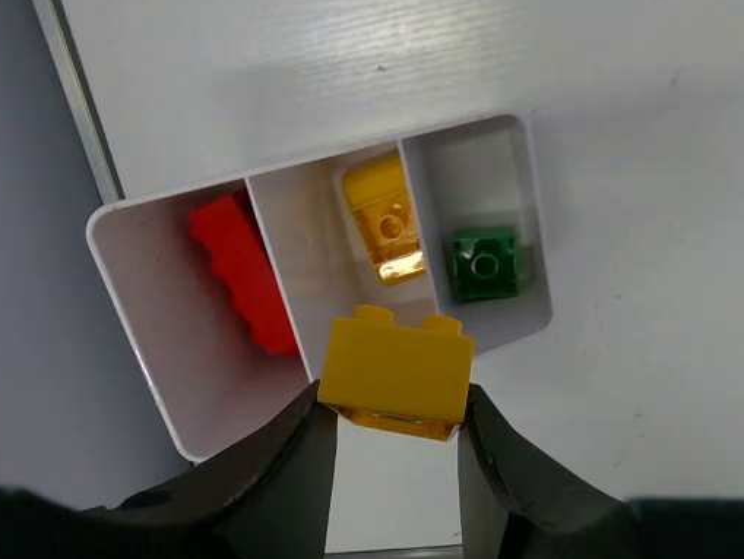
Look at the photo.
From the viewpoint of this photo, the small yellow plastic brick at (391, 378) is 12.1cm away.
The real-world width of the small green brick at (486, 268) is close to 3.3cm.
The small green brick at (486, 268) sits 28.8cm from the camera.
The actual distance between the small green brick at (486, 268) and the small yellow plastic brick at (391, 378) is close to 17.7cm.
